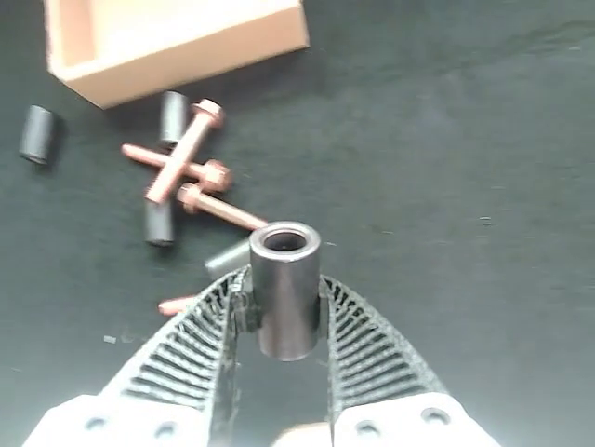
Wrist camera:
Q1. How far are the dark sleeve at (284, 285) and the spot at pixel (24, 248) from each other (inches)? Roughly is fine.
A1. 10 inches

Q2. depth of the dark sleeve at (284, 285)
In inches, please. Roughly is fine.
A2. 4 inches

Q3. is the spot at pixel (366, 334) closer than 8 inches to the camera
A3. Yep

